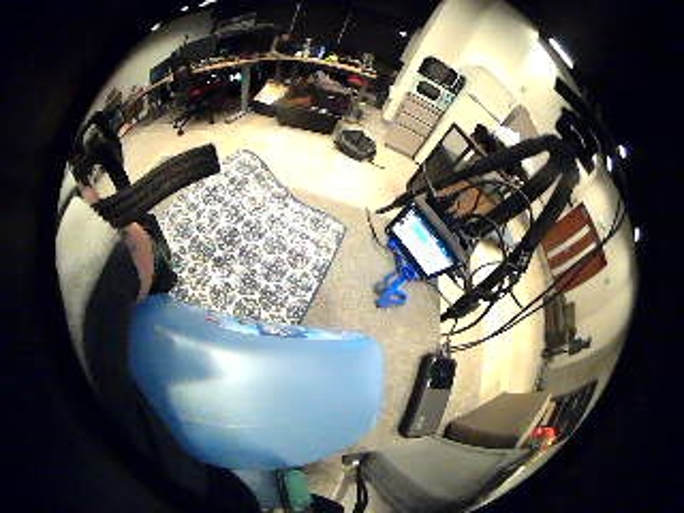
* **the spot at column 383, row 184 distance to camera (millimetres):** 1233
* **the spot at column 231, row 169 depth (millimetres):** 207
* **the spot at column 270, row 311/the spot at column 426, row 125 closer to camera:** spot at column 270, row 311
